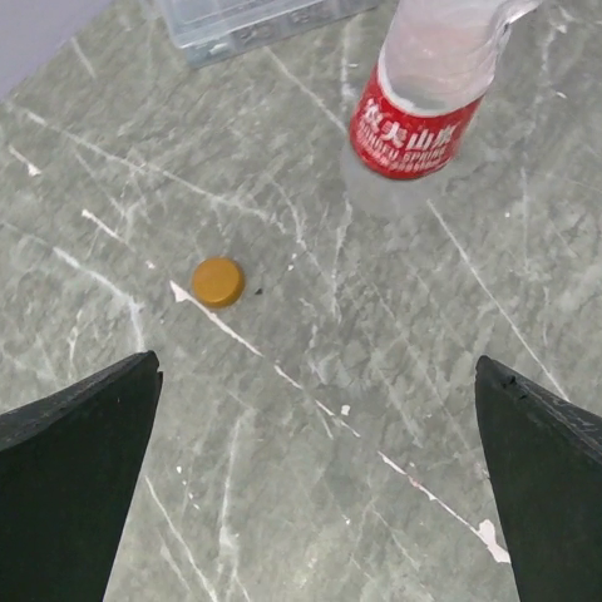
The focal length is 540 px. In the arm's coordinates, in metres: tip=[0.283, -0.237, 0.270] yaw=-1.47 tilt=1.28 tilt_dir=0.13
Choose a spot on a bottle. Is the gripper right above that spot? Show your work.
Bottle: pixel (420, 100)
Going straight down, the gripper lands at: (361, 464)
Offset right in the picture ≈ 0.036 m
Offset up in the picture ≈ 0.129 m
Picture right, in the arm's axes = (cos(yaw), sin(yaw)) = (cos(-1.47), sin(-1.47)) = (0.101, -0.995)
Picture up, in the arm's axes = (-sin(yaw), cos(yaw)) = (0.995, 0.101)
Move = offset right × picture right + offset up × picture up = 0.036 × (0.101, -0.995) + 0.129 × (0.995, 0.101) = (0.132, -0.023) m
Target = tip + move = (0.283, -0.237) + (0.132, -0.023) = (0.415, -0.260) m
Length of the move = √(0.132² + (-0.023)²) = 0.134 m
Lined up (within 0.02 m)? 0.134 ≥ 0.02, so no
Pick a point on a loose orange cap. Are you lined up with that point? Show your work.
Loose orange cap: pixel (218, 281)
Going straight down, the gripper lands at: (361, 464)
Offset right in the picture ≈ -0.111 m
Offset up in the picture ≈ 0.137 m
Picture right, in the arm's axes = (cos(yaw), sin(yaw)) = (cos(-1.47), sin(-1.47)) = (0.101, -0.995)
Picture up, in the arm's axes = (-sin(yaw), cos(yaw)) = (0.995, 0.101)
Move = offset right × picture right + offset up × picture up = -0.111 × (0.101, -0.995) + 0.137 × (0.995, 0.101) = (0.125, 0.124) m
Target = tip + move = (0.283, -0.237) + (0.125, 0.124) = (0.408, -0.113) m
Length of the move = √(0.125² + 0.124²) = 0.176 m
Lined up (within 0.02 m)? 0.176 ≥ 0.02, so no
